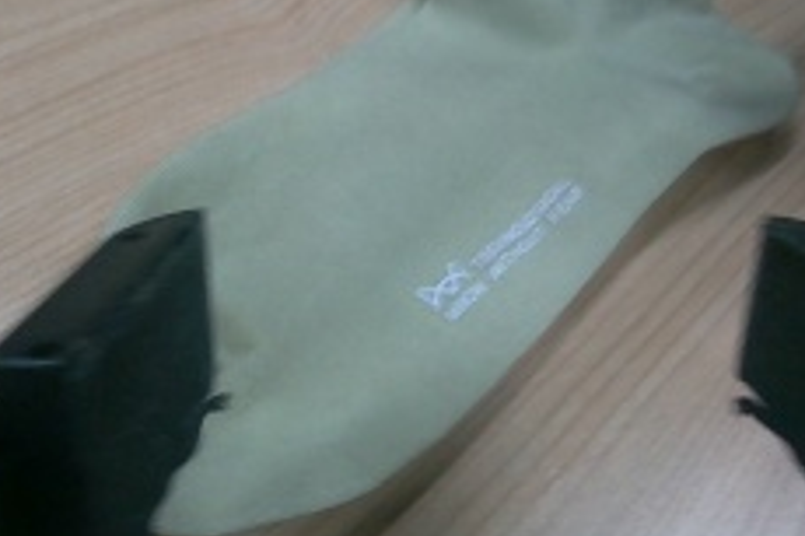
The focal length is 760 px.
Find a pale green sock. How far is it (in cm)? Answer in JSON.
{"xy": [428, 190], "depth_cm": 16.8}
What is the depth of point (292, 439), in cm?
14.2
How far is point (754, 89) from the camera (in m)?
0.19
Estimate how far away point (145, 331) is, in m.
0.08
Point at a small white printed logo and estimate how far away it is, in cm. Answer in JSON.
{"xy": [467, 282], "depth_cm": 15.9}
